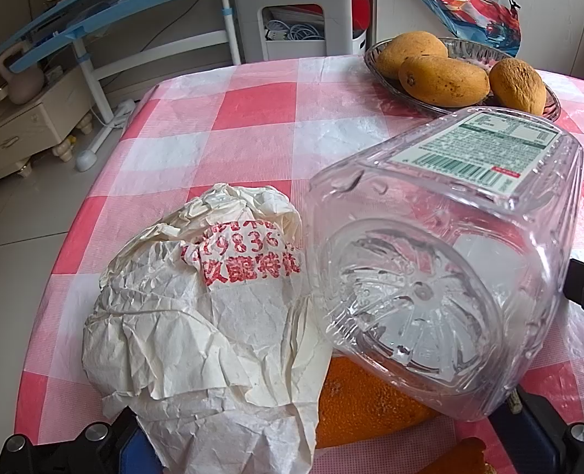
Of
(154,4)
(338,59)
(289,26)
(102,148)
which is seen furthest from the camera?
(102,148)

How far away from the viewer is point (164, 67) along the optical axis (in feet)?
3.950

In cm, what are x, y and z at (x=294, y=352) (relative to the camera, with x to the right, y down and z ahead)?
(0.0, 3.0, 8.5)

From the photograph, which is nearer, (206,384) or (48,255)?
(206,384)

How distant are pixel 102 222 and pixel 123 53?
4.318ft

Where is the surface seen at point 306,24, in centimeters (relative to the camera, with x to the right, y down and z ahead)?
(2.3, -64.0, 87.8)

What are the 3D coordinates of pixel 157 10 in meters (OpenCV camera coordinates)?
(-0.533, -0.855, 0.991)

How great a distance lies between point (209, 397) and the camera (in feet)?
0.243

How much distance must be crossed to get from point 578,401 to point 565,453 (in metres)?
0.057

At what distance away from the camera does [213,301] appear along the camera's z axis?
0.090m

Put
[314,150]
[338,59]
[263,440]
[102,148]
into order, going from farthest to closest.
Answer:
[102,148] → [338,59] → [314,150] → [263,440]

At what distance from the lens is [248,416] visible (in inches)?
2.89

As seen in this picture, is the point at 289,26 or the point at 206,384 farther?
the point at 289,26

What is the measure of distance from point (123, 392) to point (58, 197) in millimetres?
1236

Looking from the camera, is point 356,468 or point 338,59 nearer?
point 356,468

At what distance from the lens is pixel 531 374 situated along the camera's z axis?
0.310ft

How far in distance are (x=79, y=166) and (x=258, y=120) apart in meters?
1.154

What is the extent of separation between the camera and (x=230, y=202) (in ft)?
0.383

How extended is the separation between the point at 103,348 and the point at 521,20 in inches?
51.37

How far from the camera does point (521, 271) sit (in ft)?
0.203

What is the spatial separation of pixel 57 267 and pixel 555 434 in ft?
0.745

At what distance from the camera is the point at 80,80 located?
3.460 ft

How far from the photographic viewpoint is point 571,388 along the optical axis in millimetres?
86
